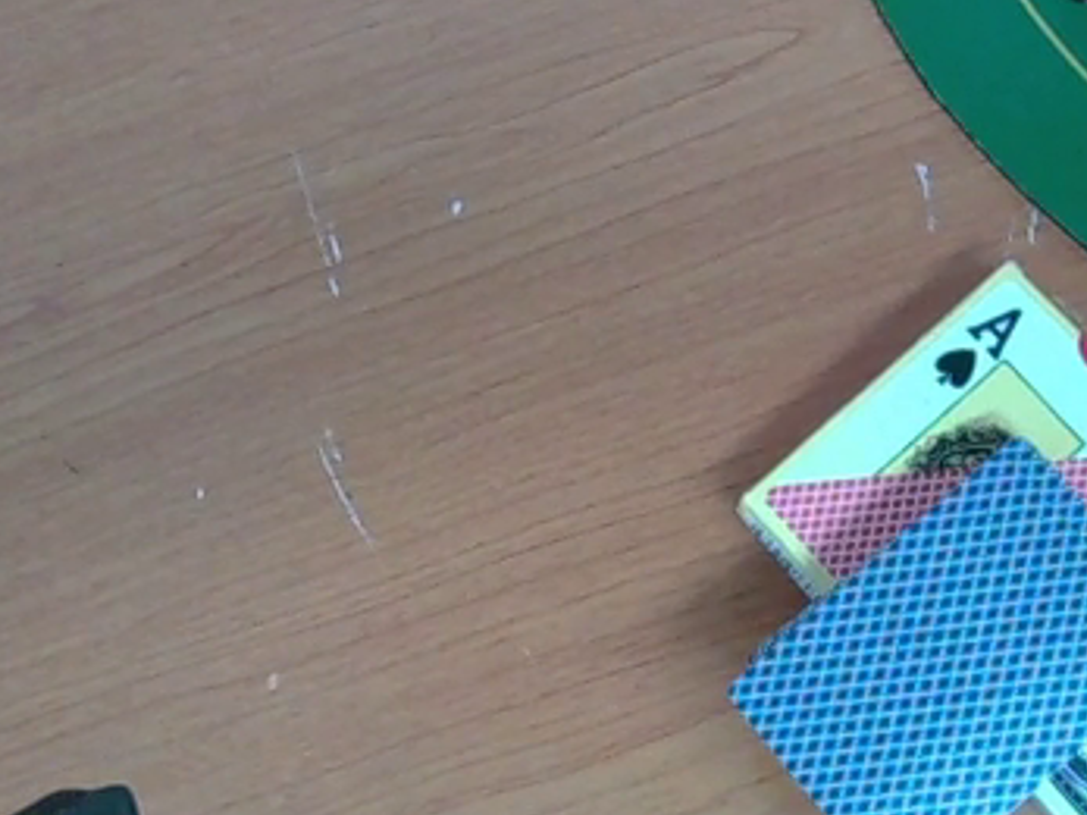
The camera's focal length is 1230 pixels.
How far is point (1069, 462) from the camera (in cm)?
29.9
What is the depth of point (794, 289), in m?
0.331
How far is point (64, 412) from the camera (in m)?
0.336
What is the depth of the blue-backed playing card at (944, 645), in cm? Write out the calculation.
Actual size ~ 6.1 cm
Edge pixels: (869, 561), (1053, 766)
Apparent size = sqrt((1053 - 869)**2 + (766 - 561)**2) = 275 px
Depth = focal length * actual size / apparent size = 1230 * 6.1 / 275 = 27.3 cm
